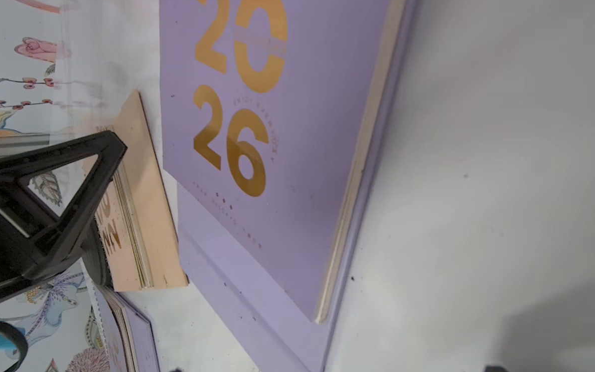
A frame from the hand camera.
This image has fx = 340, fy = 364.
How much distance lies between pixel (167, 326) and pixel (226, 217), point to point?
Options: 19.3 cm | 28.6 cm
19.3 cm

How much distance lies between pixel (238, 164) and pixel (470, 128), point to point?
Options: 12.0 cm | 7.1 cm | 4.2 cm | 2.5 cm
12.0 cm

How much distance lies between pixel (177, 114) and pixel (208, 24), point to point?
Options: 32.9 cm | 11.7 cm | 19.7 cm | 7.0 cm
7.0 cm

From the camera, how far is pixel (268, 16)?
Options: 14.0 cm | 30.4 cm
14.0 cm

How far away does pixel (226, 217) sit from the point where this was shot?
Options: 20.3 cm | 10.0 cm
20.3 cm

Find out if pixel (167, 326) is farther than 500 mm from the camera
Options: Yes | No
No

